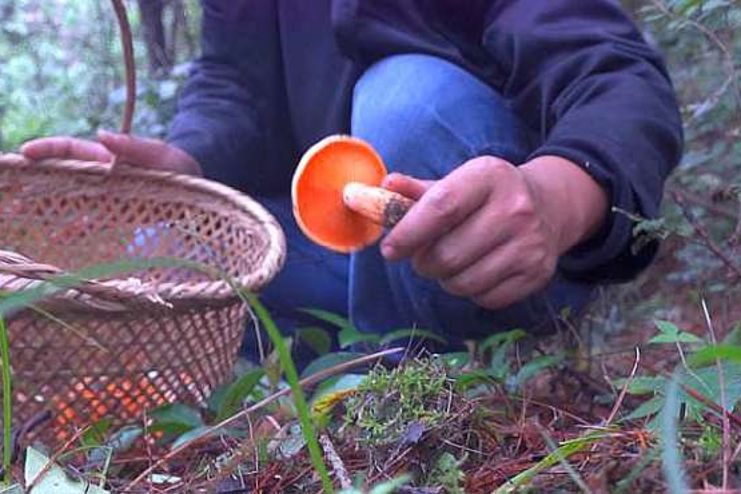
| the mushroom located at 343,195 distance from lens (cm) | 102.7 |
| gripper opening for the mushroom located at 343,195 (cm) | 7.1 |
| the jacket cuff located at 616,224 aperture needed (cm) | 10.6 |
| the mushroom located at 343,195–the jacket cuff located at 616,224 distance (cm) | 19.7 |
